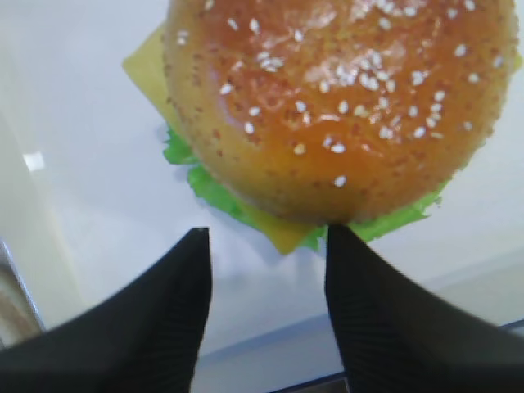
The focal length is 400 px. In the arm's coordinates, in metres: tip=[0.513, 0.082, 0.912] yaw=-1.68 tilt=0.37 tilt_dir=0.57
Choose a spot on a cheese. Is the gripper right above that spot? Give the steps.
Cheese: pixel (283, 233)
Spot straight below the gripper: (282, 247)
Offset right in the image ≈ 0.000 m
Offset up in the image ≈ 0.005 m
Image right, in the arm's axes = (cos(yaw), sin(yaw)) = (cos(-1.68), sin(-1.68)) = (-0.109, -0.994)
Image up, in the arm's axes = (-sin(yaw), cos(yaw)) = (0.994, -0.109)
Move = offset right × image right + offset up × image up = 0.000 × (-0.109, -0.994) + 0.005 × (0.994, -0.109) = (0.005, -0.001) m
New position = tip + move = (0.513, 0.082) + (0.005, -0.001) = (0.518, 0.081) m
Distance to move = √(0.005² + (-0.001)²) = 0.005 m
Lined up (within 0.02 m)? 0.005 < 0.02, so yes
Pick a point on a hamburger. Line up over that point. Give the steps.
Hamburger: pixel (340, 107)
Spot straight below the gripper: (282, 247)
Offset right in the image ≈ 0.022 m
Offset up in the image ≈ 0.046 m
Image right, in the arm's axes = (cos(yaw), sin(yaw)) = (cos(-1.68), sin(-1.68)) = (-0.109, -0.994)
Image up, in the arm's axes = (-sin(yaw), cos(yaw)) = (0.994, -0.109)
Move = offset right × image right + offset up × image up = 0.022 × (-0.109, -0.994) + 0.046 × (0.994, -0.109) = (0.043, -0.027) m
New position = tip + move = (0.513, 0.082) + (0.043, -0.027) = (0.556, 0.055) m
Distance to move = √(0.043² + (-0.027)²) = 0.051 m
Lined up before moving (within 0.02 m)? 0.051 ≥ 0.02, so no
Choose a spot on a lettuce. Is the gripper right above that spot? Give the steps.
Lettuce: pixel (208, 190)
Spot straight below the gripper: (282, 247)
Offset right in the image ≈ -0.031 m
Offset up in the image ≈ 0.019 m
Image right, in the arm's axes = (cos(yaw), sin(yaw)) = (cos(-1.68), sin(-1.68)) = (-0.109, -0.994)
Image up, in the arm's axes = (-sin(yaw), cos(yaw)) = (0.994, -0.109)
Move = offset right × image right + offset up × image up = -0.031 × (-0.109, -0.994) + 0.019 × (0.994, -0.109) = (0.022, 0.029) m
New position = tip + move = (0.513, 0.082) + (0.022, 0.029) = (0.535, 0.111) m
Distance to move = √(0.022² + 0.029²) = 0.036 m
Lined up (within 0.02 m)? 0.036 ≥ 0.02, so no
